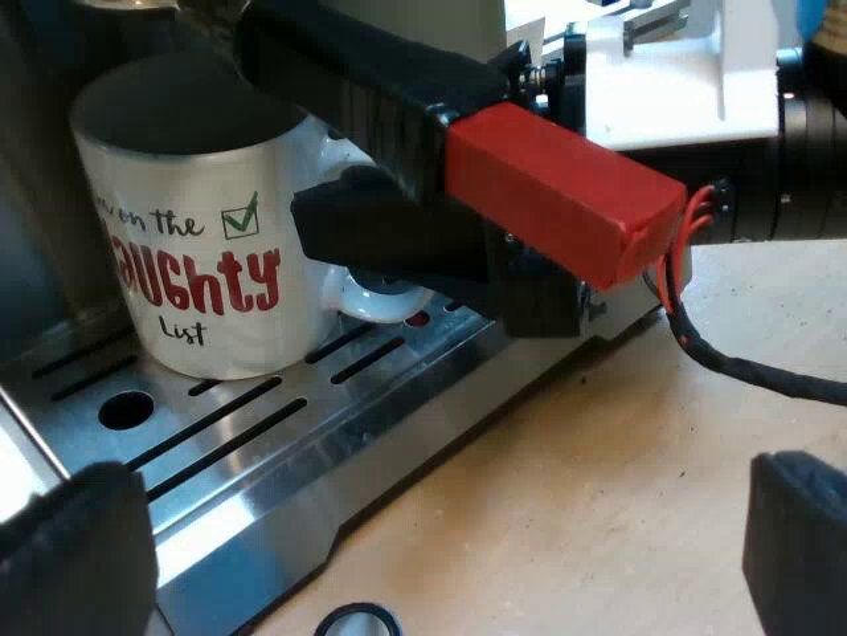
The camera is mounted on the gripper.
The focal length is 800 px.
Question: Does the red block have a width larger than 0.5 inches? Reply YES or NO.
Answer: YES.

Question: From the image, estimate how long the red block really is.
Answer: That's around 1.9 inches.

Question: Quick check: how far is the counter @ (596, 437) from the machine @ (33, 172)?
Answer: roughly 9.7 inches

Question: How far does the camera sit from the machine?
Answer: Looks like 11.1 inches.

